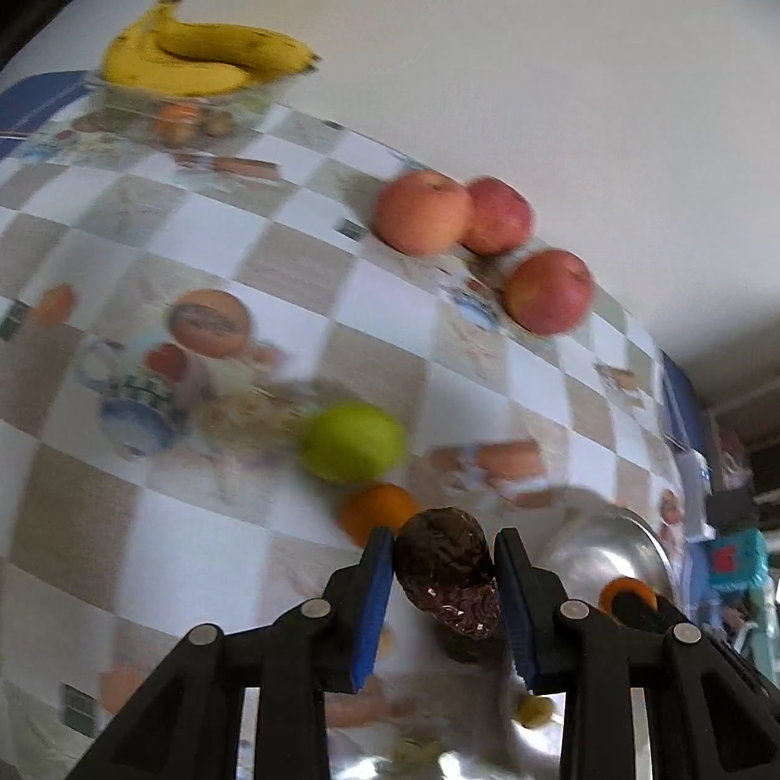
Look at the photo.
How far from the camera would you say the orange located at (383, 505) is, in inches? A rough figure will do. Roughly 7 inches from the viewpoint.
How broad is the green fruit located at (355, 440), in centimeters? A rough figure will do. I'd say 5 centimeters.
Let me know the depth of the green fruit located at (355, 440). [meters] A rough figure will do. Around 0.17 meters.
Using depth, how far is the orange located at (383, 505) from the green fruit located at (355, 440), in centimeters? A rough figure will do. My estimate is 3 centimeters.
